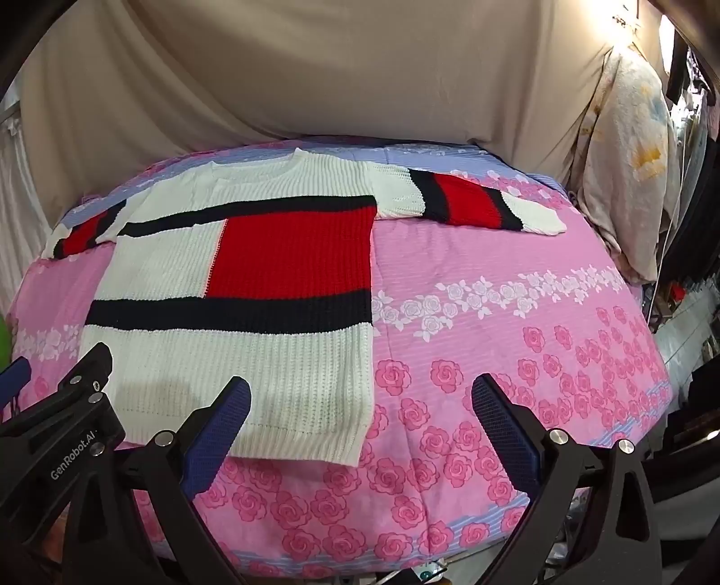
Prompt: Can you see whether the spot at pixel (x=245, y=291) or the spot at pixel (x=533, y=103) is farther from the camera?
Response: spot at pixel (x=533, y=103)

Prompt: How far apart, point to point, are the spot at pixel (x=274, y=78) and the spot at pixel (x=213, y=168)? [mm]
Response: 232

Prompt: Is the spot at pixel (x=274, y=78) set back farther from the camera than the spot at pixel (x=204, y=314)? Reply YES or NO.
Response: YES

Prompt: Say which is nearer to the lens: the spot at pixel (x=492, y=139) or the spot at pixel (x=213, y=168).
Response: spot at pixel (x=213, y=168)

